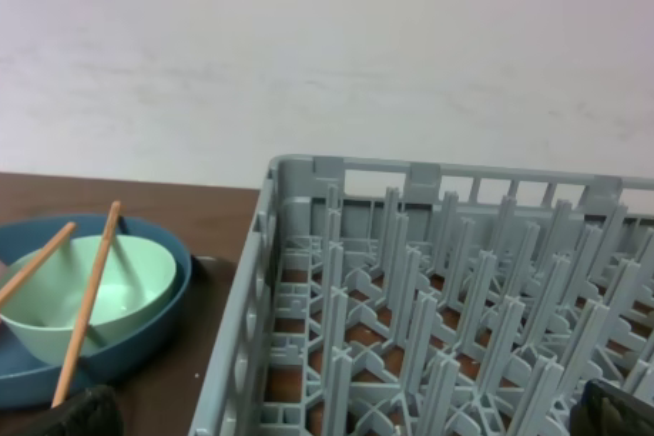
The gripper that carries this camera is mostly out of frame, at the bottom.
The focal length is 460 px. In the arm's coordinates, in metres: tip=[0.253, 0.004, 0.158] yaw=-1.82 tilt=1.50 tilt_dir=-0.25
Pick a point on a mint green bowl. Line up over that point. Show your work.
Mint green bowl: pixel (138, 282)
Where the gripper would land: below the image
Gap right in the image ≈ -0.158 m
Gap up in the image ≈ 0.253 m
Image right, in the arm's axes = (cos(yaw), sin(yaw)) = (cos(-1.82), sin(-1.82)) = (-0.247, -0.969)
Image up, in the arm's axes = (-sin(yaw), cos(yaw)) = (0.969, -0.247)
Move = gap right × image right + gap up × image up = -0.158 × (-0.247, -0.969) + 0.253 × (0.969, -0.247) = (0.284, 0.091) m
Goal = tip + move = (0.253, 0.004) + (0.284, 0.091) = (0.537, 0.095) m
Distance to move = √(0.284² + 0.091²) = 0.298 m
Already lined up (within 0.02 m)? 0.298 ≥ 0.02, so no
